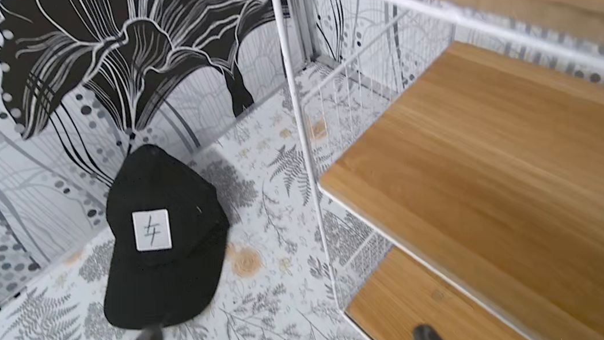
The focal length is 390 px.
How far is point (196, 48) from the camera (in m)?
0.660
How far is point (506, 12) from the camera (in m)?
0.110
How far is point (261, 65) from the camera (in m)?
0.770
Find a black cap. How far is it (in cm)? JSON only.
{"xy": [163, 270], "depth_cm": 51.5}
